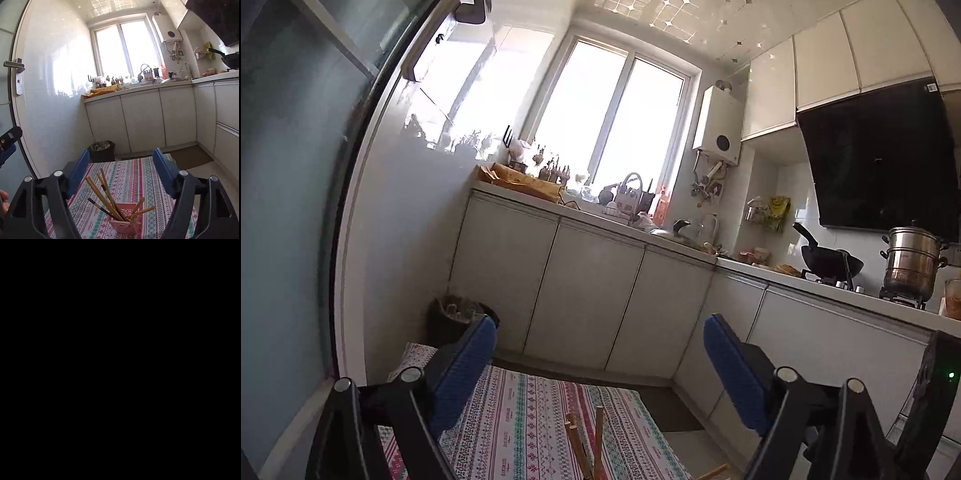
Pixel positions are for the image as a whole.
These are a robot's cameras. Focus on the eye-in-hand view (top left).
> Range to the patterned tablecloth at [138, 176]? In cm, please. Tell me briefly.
About 52.2 cm.
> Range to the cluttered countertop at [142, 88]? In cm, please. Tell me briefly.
About 110.7 cm.
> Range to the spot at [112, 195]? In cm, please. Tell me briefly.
About 42.8 cm.
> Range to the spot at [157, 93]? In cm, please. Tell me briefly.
About 109.9 cm.
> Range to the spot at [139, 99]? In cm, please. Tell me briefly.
About 113.8 cm.
